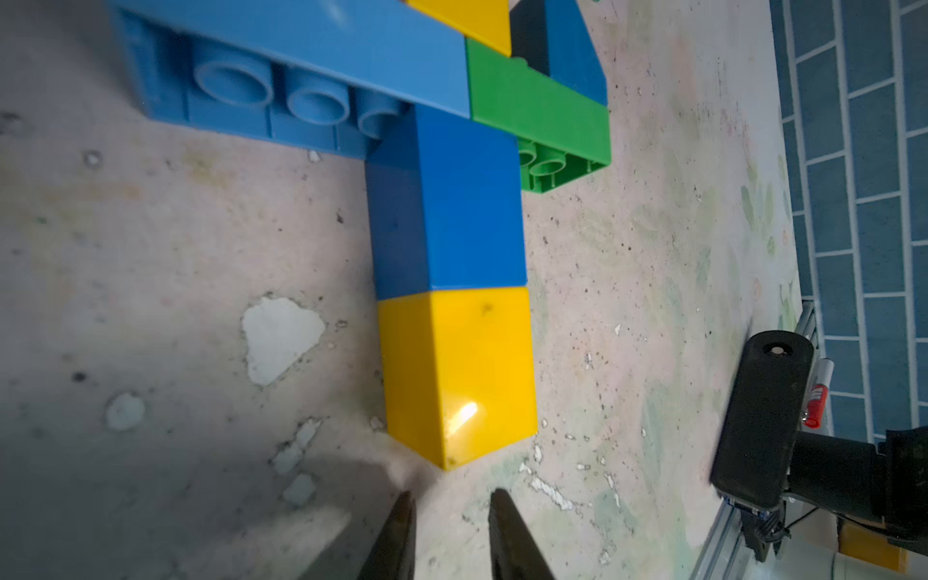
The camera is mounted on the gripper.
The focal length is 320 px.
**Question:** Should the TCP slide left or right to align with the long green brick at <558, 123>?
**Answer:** right

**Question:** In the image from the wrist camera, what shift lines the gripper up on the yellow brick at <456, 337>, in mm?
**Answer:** right: 0, then up: 48

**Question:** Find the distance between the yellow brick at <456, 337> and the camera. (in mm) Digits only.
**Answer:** 78

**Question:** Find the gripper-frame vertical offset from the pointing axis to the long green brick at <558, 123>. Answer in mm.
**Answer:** up: 91

